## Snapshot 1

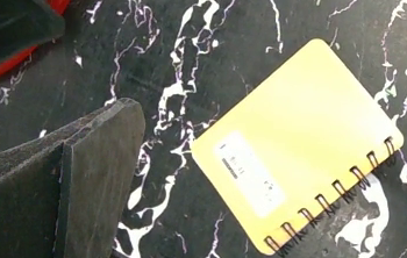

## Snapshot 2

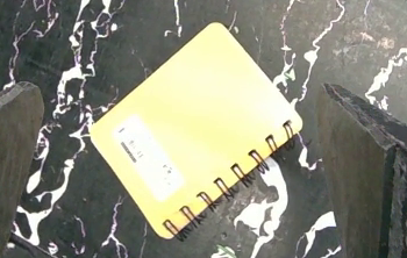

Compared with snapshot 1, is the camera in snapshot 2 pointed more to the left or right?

right

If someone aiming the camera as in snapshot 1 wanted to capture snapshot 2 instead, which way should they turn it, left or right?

right

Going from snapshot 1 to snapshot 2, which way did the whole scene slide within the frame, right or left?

left

